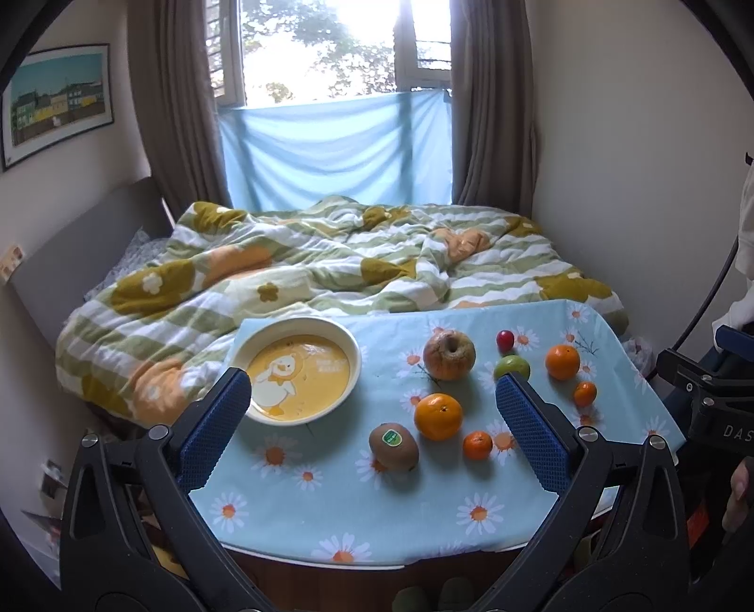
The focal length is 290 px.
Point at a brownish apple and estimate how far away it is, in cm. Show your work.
Position in the image: (448, 351)
Opposite edges: (449, 329), (449, 380)
Size in the image = 380 − 329 = 51 px
Physical size ≈ 6.9 cm
Distance from the camera = focal length × physical size ÷ size in the image = 290 × 6.9 ÷ 51 = 39.2 cm
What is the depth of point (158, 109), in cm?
100.0
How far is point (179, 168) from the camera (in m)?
1.21
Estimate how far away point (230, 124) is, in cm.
131.0
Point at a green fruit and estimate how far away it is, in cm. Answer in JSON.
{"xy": [509, 364], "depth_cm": 35.1}
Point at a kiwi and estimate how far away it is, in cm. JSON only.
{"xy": [394, 447], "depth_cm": 28.3}
